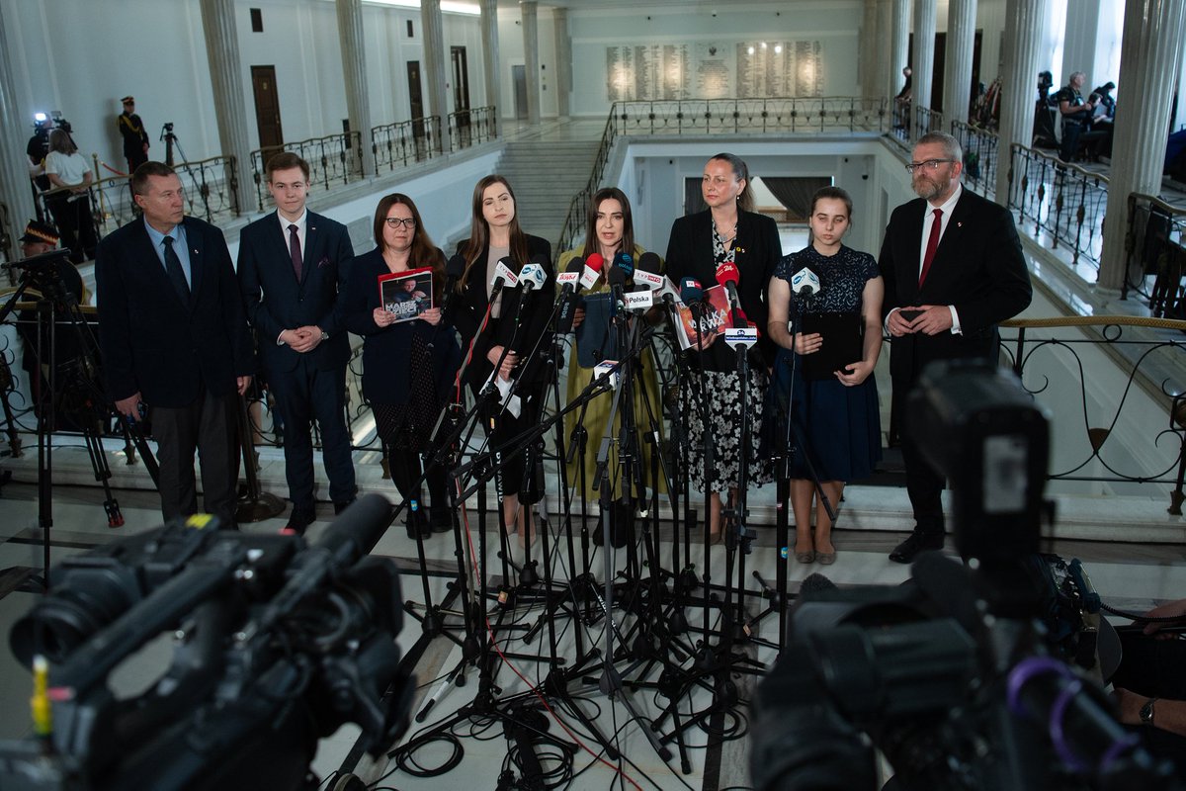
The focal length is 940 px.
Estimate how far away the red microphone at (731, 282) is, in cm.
321.9
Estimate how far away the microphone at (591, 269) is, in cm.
290.4
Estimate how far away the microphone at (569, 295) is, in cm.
281.2
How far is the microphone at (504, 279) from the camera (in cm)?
302.0
